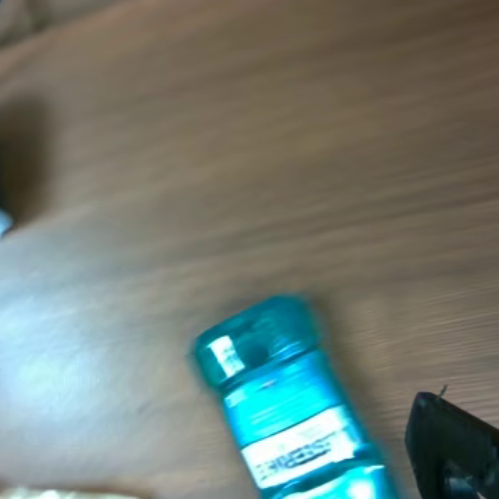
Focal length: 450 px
the white barcode label near <313, 444> alignment move from the gripper axis: 0.067 metres to the right and 0.131 metres down
the white barcode label near <313, 444> distance along gripper axis: 0.109 metres
